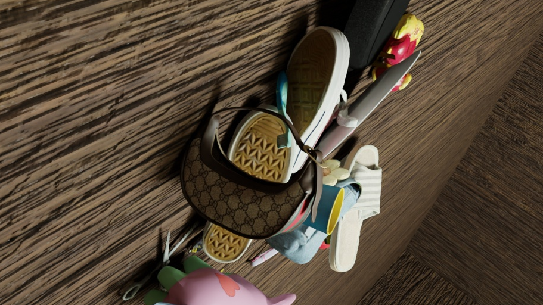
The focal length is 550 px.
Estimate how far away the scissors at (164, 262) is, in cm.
76.4
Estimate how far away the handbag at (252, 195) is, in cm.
61.3
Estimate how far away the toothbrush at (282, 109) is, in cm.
66.3
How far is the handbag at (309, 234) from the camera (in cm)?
97.0
